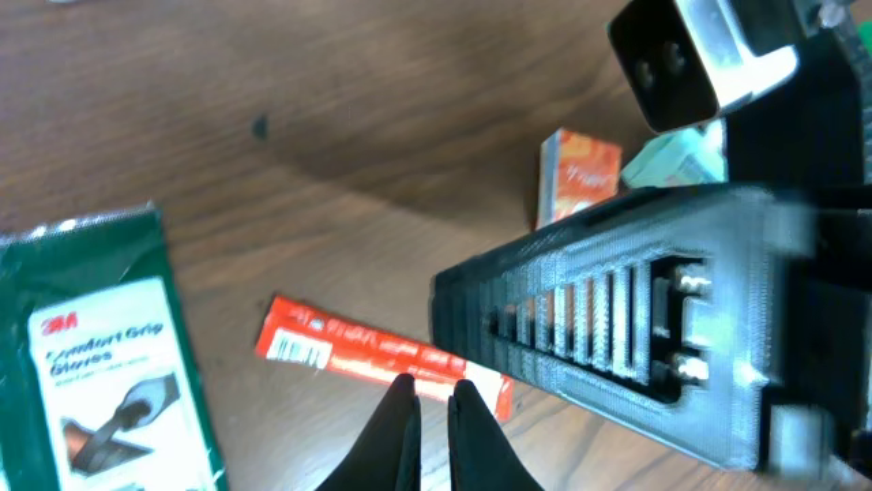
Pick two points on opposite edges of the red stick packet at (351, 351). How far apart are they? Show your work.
Physical span ≈ 16.0 cm
Endpoints: (264, 324), (509, 402)
Apparent span = √((509 − 264)² + (402 − 324)²) = 257 px
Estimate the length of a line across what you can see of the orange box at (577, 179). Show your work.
Physical span ≈ 5.4 cm
Endpoints: (540, 178), (618, 181)
Apparent span = √((618 − 540)² + (181 − 178)²) = 78 px
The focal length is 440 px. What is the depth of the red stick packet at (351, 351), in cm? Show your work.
Distance = focal length × physical span ÷ apparent span = 440 × 16.0 ÷ 257 = 27.4 cm
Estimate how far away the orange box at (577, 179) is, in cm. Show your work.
Distance = focal length × physical span ÷ apparent span = 440 × 5.4 ÷ 78 = 30.5 cm
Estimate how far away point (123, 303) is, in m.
0.23
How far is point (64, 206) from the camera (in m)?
0.24
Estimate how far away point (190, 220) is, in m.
0.26
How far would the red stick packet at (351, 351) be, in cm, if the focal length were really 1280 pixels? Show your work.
Distance = focal length × physical span ÷ apparent span = 1280 × 16.0 ÷ 257 = 79.7 cm
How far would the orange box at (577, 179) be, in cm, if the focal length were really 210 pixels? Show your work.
Distance = focal length × physical span ÷ apparent span = 210 × 5.4 ÷ 78 = 14.5 cm
